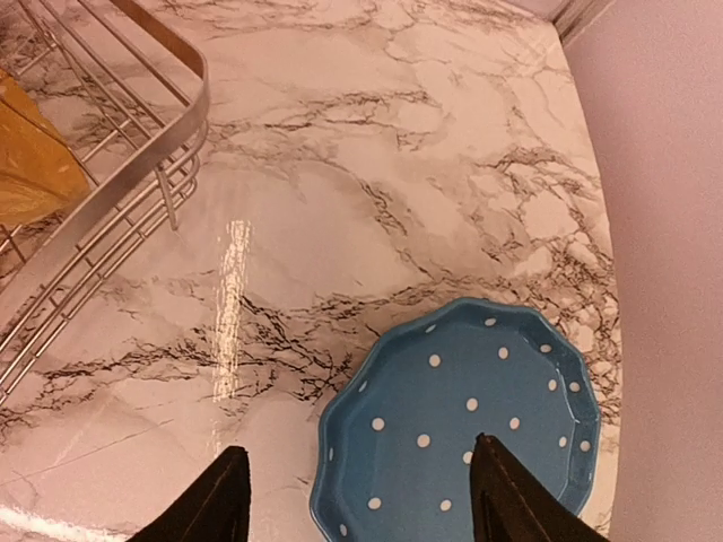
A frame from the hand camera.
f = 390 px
The blue plate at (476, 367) sits on which side of the fingers, left or right?
(a) left
(b) right
-> b
how far ahead along the gripper direction is the blue plate
(a) 2.4 inches
(b) 1.3 inches
(c) 4.4 inches
(d) 0.7 inches
-> c
